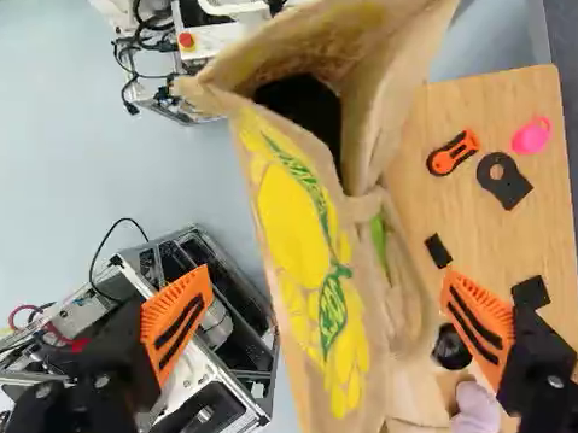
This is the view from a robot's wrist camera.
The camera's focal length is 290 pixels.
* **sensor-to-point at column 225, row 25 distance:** 68 cm.
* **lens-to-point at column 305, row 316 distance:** 41 cm.
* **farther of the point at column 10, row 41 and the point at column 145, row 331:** The point at column 10, row 41.
